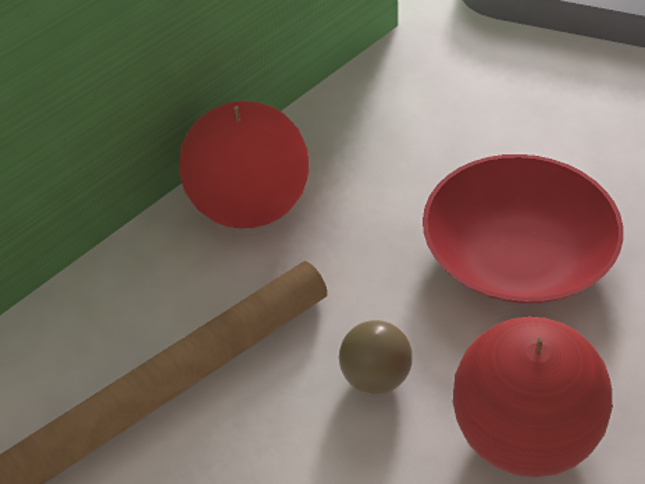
Query: distance camera the point at (273, 377)
Round it. Write numbers in words.
Result: twenty-five inches
Query: Is the ball near (376, 356) at less than 40 inches from the camera? Return a boolean.
Result: true
Query: Identify whichever of the point at (181, 121) and the point at (556, 352) lies farther from the camera.
Result: the point at (181, 121)
